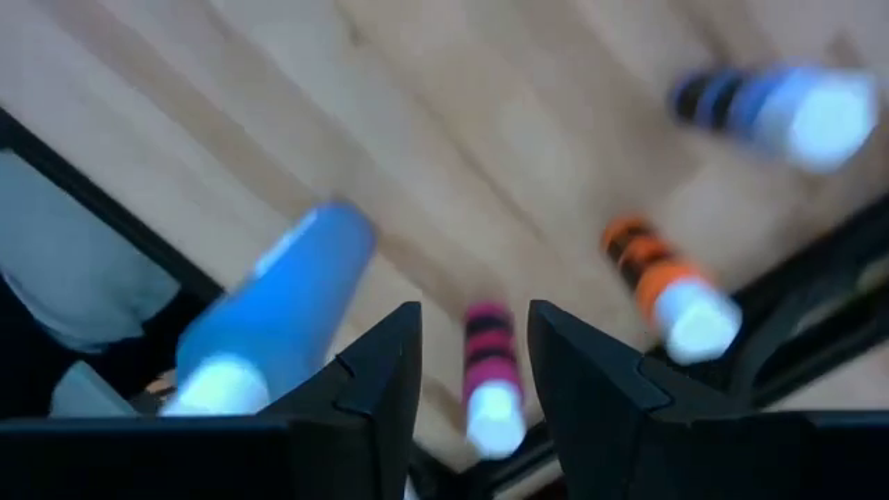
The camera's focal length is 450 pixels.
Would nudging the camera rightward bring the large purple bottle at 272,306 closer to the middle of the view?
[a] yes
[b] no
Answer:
b
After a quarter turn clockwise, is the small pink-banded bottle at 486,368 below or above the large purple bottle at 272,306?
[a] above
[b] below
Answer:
b
